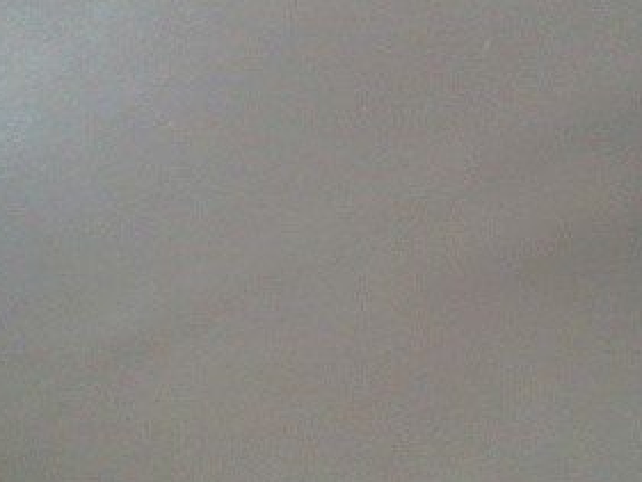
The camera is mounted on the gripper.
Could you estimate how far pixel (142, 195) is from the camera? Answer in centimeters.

roughly 59.6 centimeters

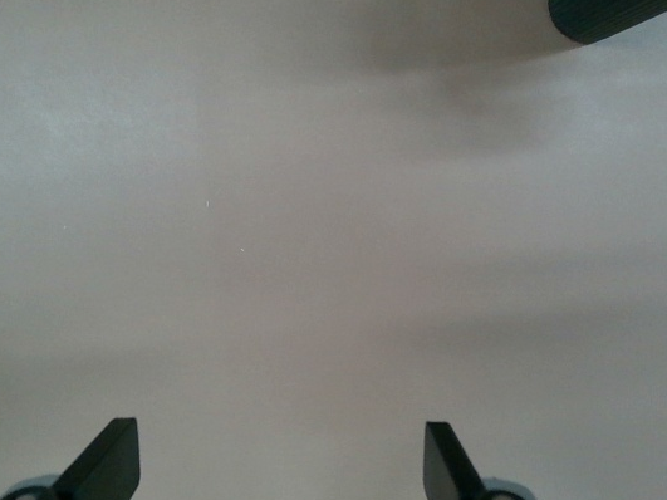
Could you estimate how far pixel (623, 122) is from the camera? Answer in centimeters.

roughly 57.3 centimeters

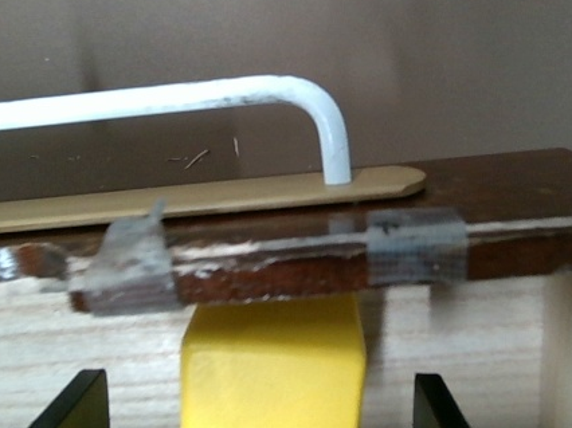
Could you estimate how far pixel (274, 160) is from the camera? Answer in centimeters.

roughly 29.5 centimeters

